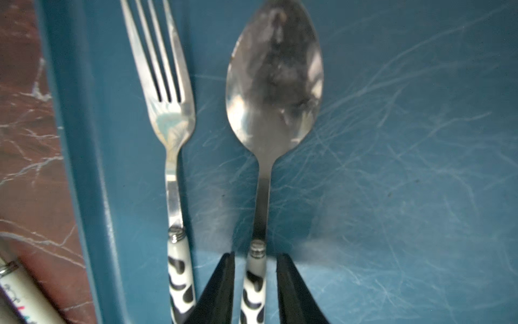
how to center the jaws on the blue tray at 394,205? left or right, up or down, how much
The gripper is lined up with the blue tray at 394,205 once it moves 2.6 in to the right and 1.2 in up.
how far ahead of the gripper tips is the blue tray at 394,205 along its axis
To be level with the blue tray at 394,205, the gripper must still advance 0.3 in.
Tell me whether the hand should shift up or down, as the wrist camera sees it, to point at the matching fork at 170,107.
The gripper, to aim squarely at the matching fork at 170,107, must move in the image up.
Where does the matching fork at 170,107 sit laterally compared with the fingertips?
For the fingers to line up with the matching fork at 170,107, the hand should shift 1.6 in to the left.
